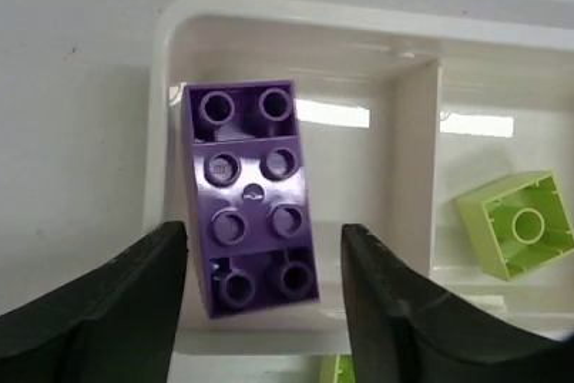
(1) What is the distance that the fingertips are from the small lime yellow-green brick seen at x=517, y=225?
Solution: ~10.8 cm
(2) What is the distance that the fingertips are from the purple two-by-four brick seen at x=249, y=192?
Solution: ~2.0 cm
